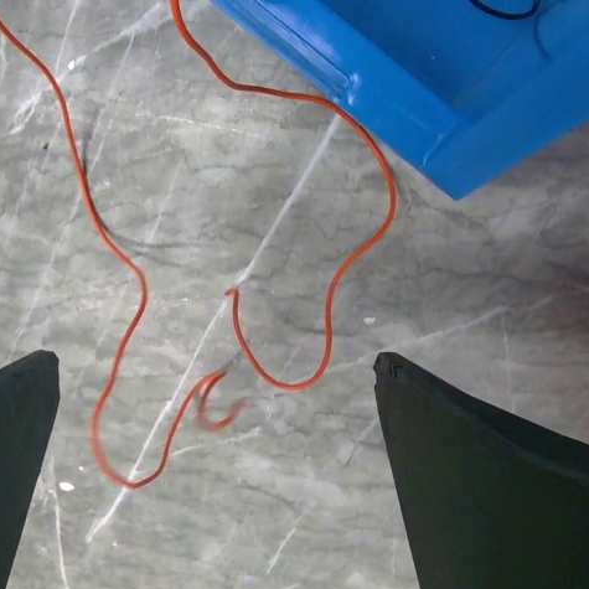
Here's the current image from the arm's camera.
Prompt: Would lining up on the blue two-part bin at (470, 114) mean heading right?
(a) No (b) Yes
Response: b

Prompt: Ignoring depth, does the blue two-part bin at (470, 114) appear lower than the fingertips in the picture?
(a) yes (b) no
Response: b

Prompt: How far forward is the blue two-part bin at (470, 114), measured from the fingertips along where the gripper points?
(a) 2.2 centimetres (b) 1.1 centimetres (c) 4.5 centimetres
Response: a

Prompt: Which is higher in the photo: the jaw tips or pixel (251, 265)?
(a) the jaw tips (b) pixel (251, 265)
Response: b

